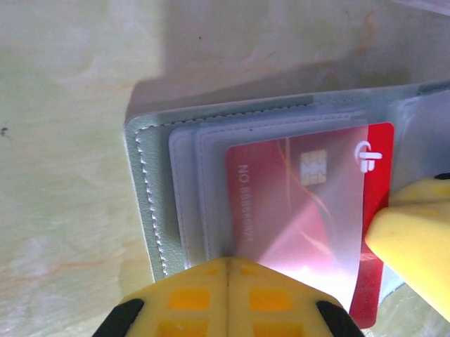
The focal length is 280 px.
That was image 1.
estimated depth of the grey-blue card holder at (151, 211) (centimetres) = 8
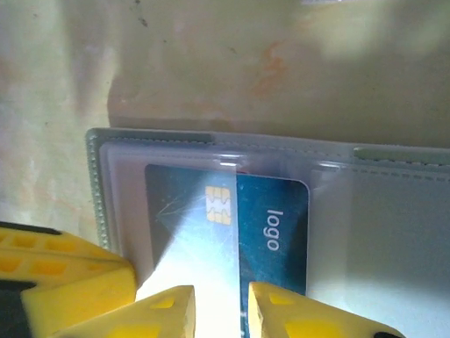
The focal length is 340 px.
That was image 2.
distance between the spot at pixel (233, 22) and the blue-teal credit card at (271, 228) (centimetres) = 6
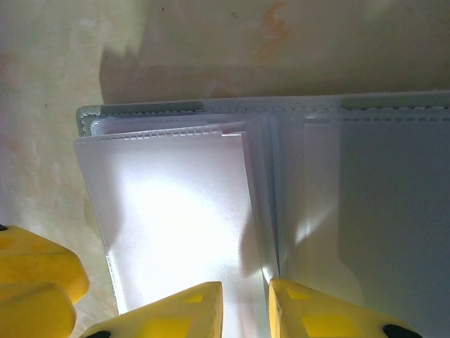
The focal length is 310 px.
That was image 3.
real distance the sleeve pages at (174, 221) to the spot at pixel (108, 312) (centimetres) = 10
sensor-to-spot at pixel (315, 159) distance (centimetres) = 8
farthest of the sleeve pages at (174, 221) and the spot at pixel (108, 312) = spot at pixel (108, 312)
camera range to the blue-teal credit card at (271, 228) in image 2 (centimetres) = 10
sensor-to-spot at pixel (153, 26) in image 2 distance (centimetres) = 11
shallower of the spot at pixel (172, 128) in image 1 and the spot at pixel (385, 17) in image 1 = spot at pixel (172, 128) in image 1
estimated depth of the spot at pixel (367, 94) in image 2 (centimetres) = 8
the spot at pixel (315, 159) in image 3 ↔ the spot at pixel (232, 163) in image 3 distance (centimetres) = 2
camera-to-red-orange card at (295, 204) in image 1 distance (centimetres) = 9
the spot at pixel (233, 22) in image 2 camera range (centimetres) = 10
